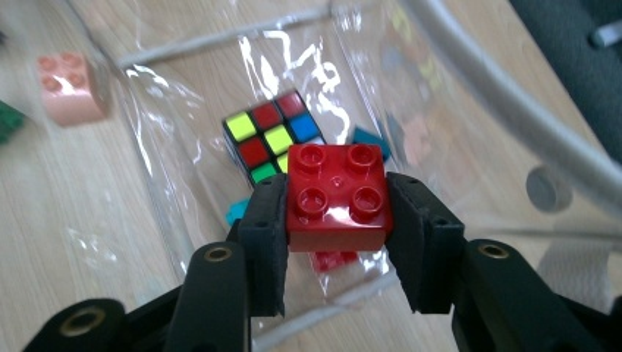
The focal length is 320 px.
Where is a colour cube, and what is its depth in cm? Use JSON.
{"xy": [272, 135], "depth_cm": 20.6}
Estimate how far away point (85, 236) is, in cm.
22.6
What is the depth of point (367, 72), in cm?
29.5
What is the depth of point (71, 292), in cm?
21.7
